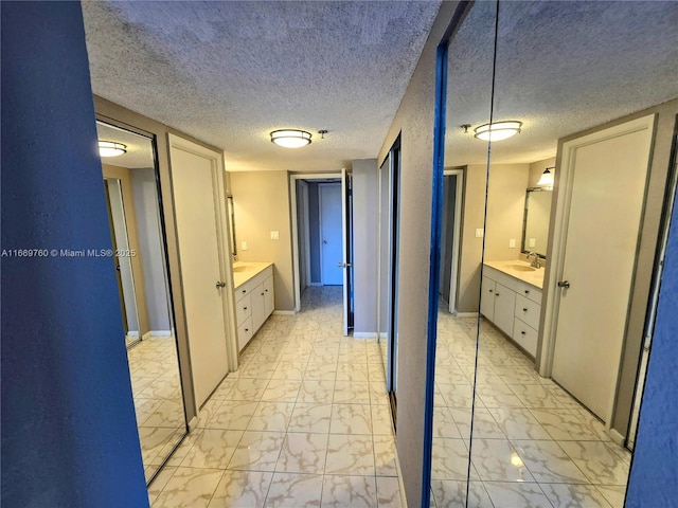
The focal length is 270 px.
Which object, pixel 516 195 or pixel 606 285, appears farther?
pixel 516 195

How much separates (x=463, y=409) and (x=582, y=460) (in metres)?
0.51

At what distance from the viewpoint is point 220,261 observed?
2.56 m

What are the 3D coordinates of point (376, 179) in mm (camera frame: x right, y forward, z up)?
(434, 3127, 863)

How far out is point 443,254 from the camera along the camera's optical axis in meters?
0.97

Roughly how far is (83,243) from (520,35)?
45.1 inches

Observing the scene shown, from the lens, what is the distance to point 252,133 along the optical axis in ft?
6.72

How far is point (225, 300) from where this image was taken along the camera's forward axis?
2.63 meters

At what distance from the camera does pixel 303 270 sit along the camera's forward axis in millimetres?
5605

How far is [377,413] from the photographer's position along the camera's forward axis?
2.17 metres

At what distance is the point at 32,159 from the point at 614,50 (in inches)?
41.2

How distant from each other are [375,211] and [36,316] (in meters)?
2.90

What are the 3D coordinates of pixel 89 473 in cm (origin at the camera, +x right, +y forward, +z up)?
(-59, 64, -52)

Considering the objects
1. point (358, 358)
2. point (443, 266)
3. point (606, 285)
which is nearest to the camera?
point (606, 285)

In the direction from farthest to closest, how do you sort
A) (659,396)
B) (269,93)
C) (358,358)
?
1. (358,358)
2. (269,93)
3. (659,396)

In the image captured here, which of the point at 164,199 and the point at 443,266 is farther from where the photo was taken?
the point at 164,199

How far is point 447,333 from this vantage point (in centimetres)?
101

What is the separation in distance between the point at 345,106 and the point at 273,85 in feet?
1.45

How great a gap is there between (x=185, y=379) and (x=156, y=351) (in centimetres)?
41

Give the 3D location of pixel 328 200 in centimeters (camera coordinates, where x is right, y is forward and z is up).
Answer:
(-21, 577, 114)

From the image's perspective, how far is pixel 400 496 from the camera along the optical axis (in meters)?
1.51

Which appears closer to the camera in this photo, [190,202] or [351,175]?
[190,202]

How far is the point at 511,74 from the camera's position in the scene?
707mm
